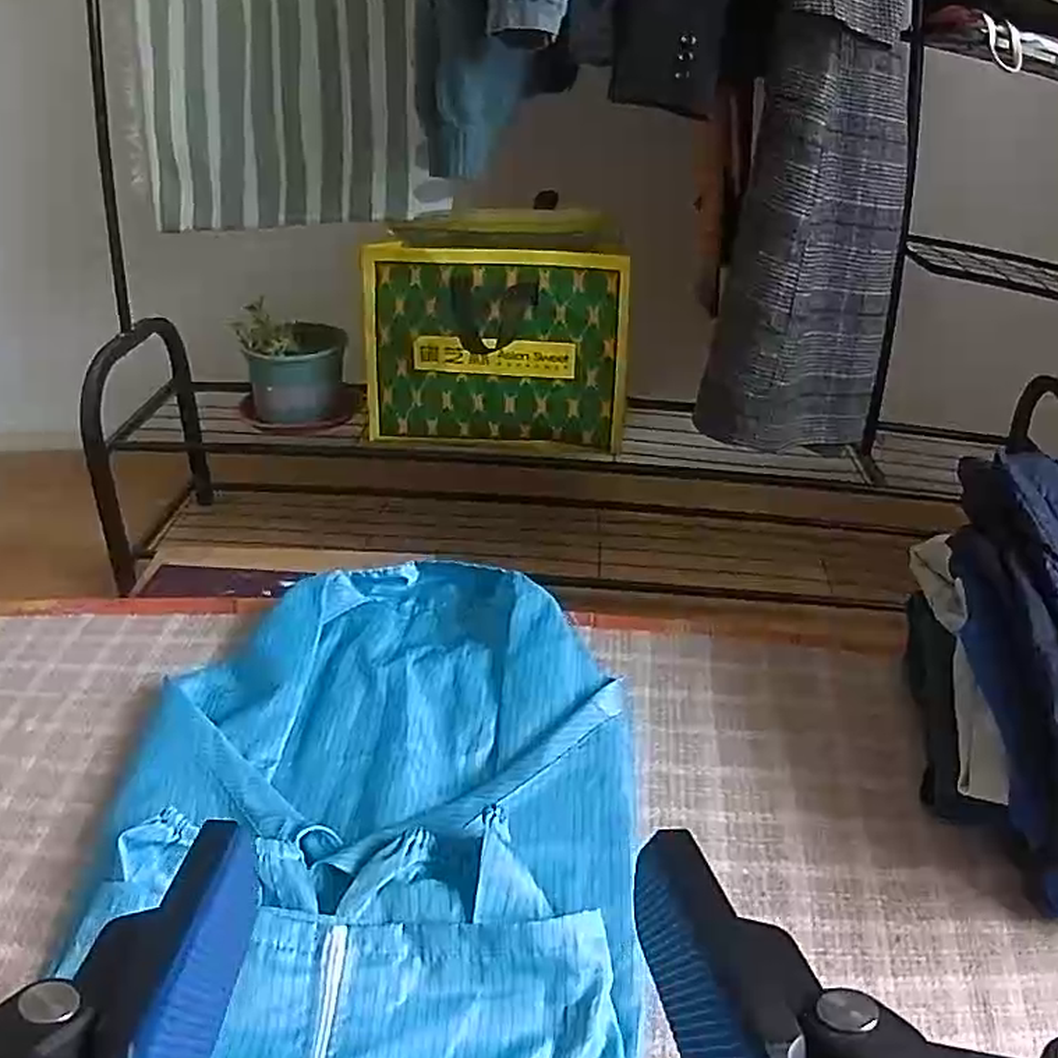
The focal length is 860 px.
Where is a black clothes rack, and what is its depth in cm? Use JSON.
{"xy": [905, 460], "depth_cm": 112.4}
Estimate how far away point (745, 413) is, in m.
0.900
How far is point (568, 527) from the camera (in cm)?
135.7
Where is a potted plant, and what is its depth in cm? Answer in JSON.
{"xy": [293, 360], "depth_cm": 112.9}
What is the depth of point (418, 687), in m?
0.584
